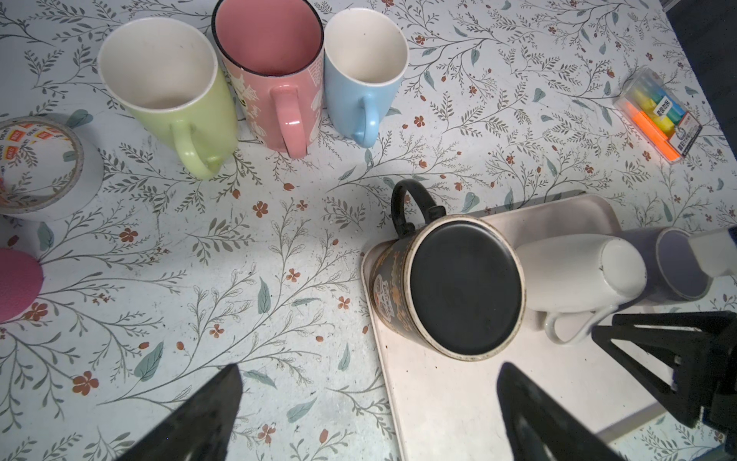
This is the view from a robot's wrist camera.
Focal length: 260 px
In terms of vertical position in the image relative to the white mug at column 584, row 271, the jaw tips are further down.
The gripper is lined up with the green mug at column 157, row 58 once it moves 184mm to the left and 113mm up.
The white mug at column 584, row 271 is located 256mm from the end effector's fingertips.
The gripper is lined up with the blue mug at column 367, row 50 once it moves 2mm to the right and 126mm up.
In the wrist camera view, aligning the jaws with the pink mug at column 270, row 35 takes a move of 93mm to the left and 134mm up.
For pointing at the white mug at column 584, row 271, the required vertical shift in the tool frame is down.
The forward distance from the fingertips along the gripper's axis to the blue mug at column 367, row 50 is 276mm.
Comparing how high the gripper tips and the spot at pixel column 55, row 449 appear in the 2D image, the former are higher.
